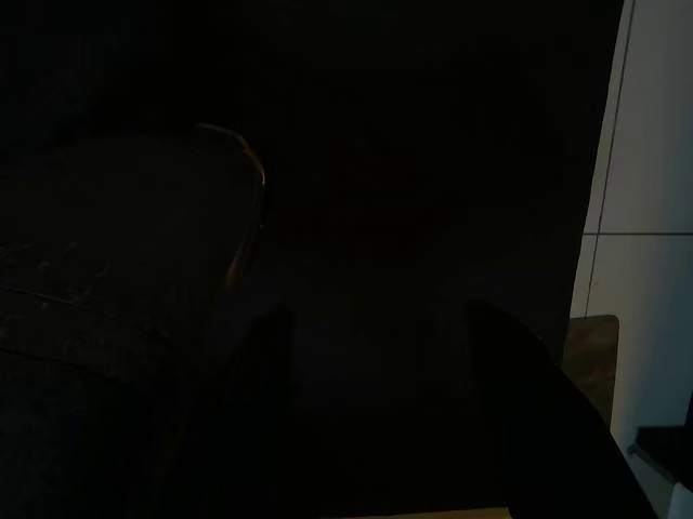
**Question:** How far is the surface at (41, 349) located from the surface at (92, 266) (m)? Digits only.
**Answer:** 0.02

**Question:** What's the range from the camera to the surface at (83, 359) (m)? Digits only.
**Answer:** 0.09

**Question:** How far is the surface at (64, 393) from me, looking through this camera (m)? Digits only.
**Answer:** 0.08

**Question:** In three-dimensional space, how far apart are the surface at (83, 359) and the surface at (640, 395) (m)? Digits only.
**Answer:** 1.22

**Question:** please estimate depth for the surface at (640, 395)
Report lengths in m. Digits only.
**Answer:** 0.99

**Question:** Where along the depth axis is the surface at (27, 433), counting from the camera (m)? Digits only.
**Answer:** 0.08

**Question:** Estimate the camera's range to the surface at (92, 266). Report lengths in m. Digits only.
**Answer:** 0.09

